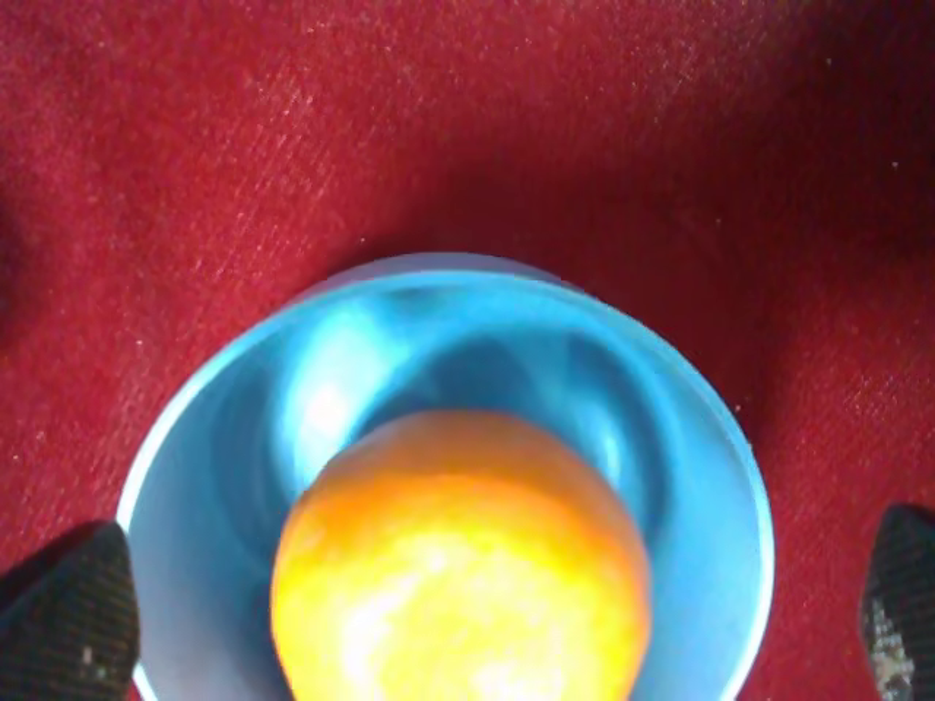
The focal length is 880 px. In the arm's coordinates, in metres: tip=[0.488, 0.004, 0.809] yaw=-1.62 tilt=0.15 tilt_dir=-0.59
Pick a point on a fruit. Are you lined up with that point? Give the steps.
Fruit: pixel (460, 564)
Where the gripper would land: (477, 467)
Error right in the image ≈ -0.003 m
Error up in the image ≈ -0.012 m
Image right, in the arm's axes = (cos(yaw), sin(yaw)) = (cos(-1.62), sin(-1.62)) = (-0.049, -0.999)
Image up, in the arm's axes = (-sin(yaw), cos(yaw)) = (0.999, -0.049)
Move = error right × image right + error up × image up = -0.003 × (-0.049, -0.999) + (-0.012) × (0.999, -0.049) = (-0.012, 0.004) m
Goal = tip + move = (0.488, 0.004) + (-0.012, 0.004) = (0.476, 0.008) m
Distance to move = √((-0.012)² + 0.004²) = 0.013 m
Lined up (within 0.02 m)? 0.013 < 0.02, so yes
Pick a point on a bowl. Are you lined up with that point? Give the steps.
Bowl: pixel (701, 437)
Where the gripper would land: (477, 467)
Error right in the image ≈ 0.046 m
Error up in the image ≈ -0.001 m
Image right, in the arm's axes = (cos(yaw), sin(yaw)) = (cos(-1.62), sin(-1.62)) = (-0.049, -0.999)
Image up, in the arm's axes = (-sin(yaw), cos(yaw)) = (0.999, -0.049)
Move = error right × image right + error up × image up = 0.046 × (-0.049, -0.999) + (-0.001) × (0.999, -0.049) = (-0.003, -0.046) m
Goal = tip + move = (0.488, 0.004) + (-0.003, -0.046) = (0.485, -0.042) m
Distance to move = √((-0.003)² + (-0.046)²) = 0.046 m
Lined up (within 0.02 m)? 0.046 ≥ 0.02, so no
